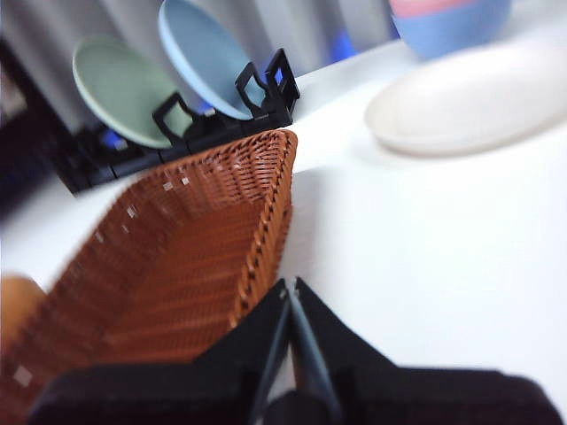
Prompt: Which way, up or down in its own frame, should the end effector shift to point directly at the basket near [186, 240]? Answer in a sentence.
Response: In gripper coordinates, pointing straight at the basket near [186, 240] requires the gripper to move down.

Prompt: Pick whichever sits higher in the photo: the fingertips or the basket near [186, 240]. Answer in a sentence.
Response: The basket near [186, 240] is higher in the photo.

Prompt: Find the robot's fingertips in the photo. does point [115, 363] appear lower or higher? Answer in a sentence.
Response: In the photo, point [115, 363] appears lower than the robot's fingertips.

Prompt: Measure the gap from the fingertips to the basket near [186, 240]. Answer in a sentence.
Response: The fingertips are 11.9 in from the basket near [186, 240].

